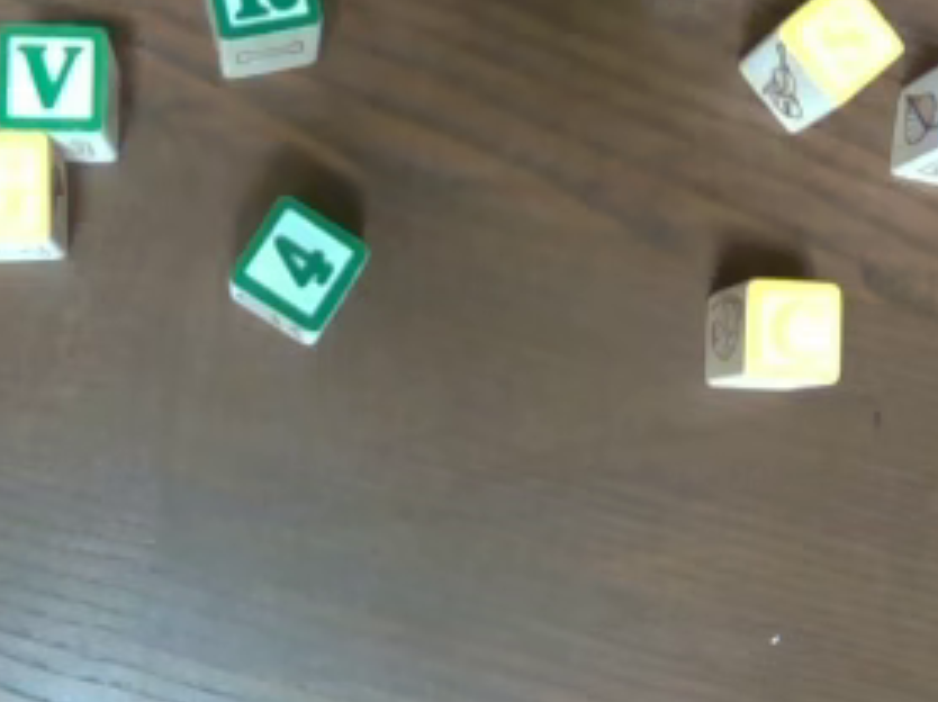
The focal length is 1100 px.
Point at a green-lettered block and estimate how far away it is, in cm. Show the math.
Position in the image: (298, 268)
Opposite edges: (266, 318), (330, 222)
Apparent span = sqrt((330 - 266)^2 + (318 - 222)^2) = 115 px
True span: about 3.2 cm
Depth = focal length * true span / apparent span = 1100 * 3.2 / 115 = 30.6 cm
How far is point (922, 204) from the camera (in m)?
0.360
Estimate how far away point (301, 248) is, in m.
0.308
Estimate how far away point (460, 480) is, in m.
0.341
